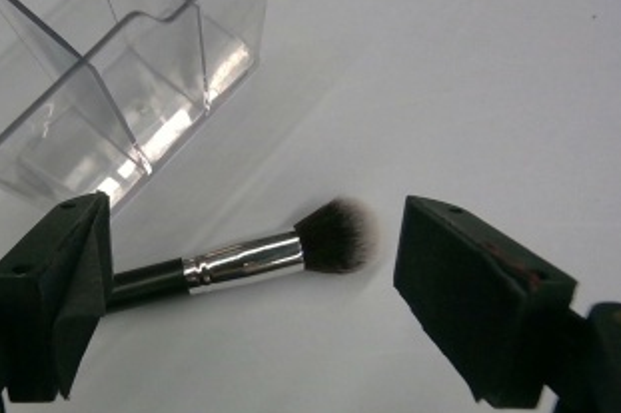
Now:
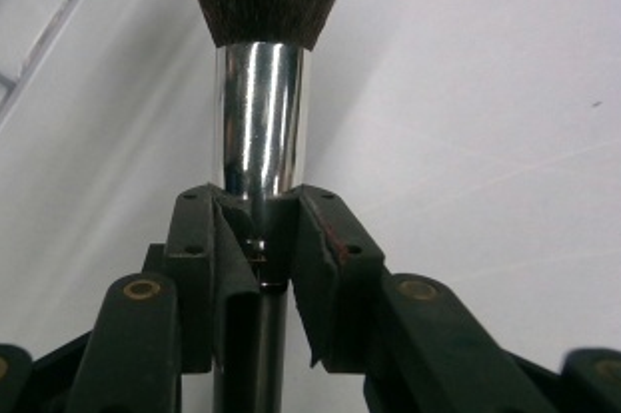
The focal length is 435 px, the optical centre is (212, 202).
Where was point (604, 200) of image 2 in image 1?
hidden
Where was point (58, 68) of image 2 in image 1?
[180, 165]
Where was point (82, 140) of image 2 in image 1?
[186, 212]
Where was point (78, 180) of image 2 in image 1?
[179, 237]
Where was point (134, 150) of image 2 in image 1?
[218, 224]
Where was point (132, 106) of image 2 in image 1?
[222, 197]
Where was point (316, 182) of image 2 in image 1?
hidden
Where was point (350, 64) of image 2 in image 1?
[365, 195]
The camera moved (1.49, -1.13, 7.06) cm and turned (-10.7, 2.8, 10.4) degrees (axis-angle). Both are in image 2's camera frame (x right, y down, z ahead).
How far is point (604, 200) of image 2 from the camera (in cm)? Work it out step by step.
Match in image 1: hidden, so can't triangulate
Depth ≈ 13.0 cm
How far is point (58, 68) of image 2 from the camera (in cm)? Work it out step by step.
Match in image 1: (180, 165)
Lens distortion: small
Corrected for the turn = (180, 165) rotated by (10.7, -2.8, -10.4) degrees = (143, 90)
Disparity in x = 143 - 58 = 85 px
Pixels from centre = 143 - 212 = -69 px
Depth = (focal length · move right - pixels from centre · move ahead) / disparity = (435 · 1.49 - (-69) · 7.06) / 85 = (648.15 - (-487.14)) / 85 = 1135.29 / 85 = 13.4 cm
